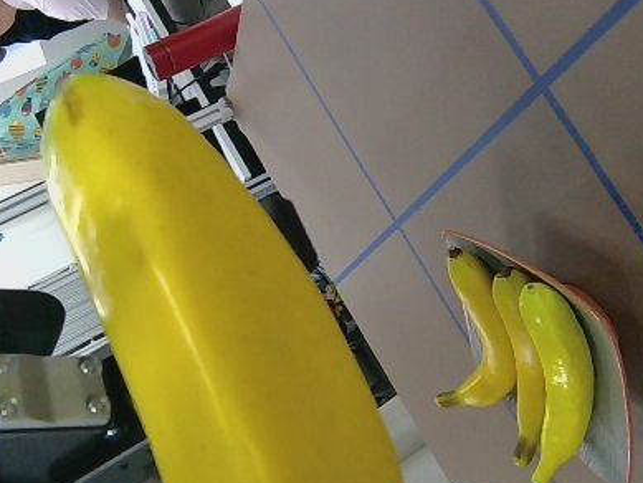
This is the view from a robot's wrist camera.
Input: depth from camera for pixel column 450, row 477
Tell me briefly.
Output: It's about 1324 millimeters away.
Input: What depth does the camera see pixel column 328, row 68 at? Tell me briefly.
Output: Approximately 964 millimeters.
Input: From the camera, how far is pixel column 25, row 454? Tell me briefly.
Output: Looks like 189 millimeters.
